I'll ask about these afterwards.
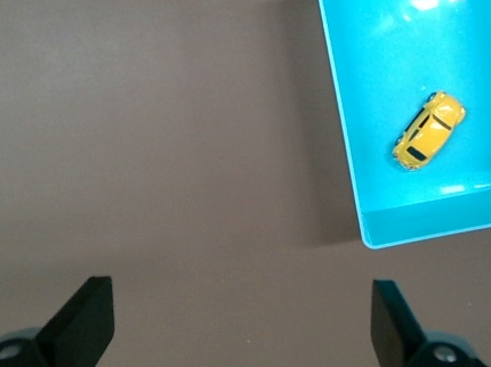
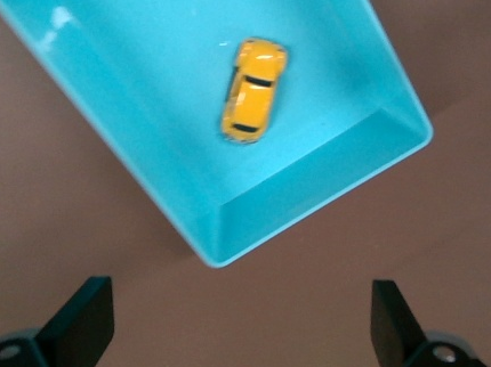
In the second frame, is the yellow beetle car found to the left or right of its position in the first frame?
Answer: left
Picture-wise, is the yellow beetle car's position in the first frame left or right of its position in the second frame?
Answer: right
